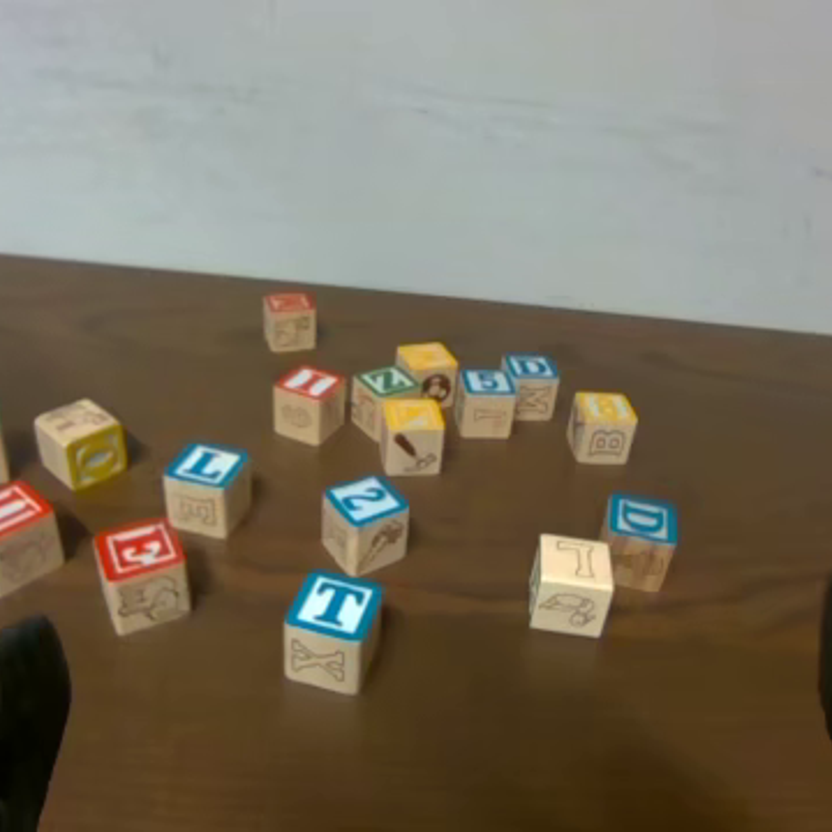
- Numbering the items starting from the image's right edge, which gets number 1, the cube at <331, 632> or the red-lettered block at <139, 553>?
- the cube
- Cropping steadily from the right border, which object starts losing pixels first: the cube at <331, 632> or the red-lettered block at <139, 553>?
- the cube
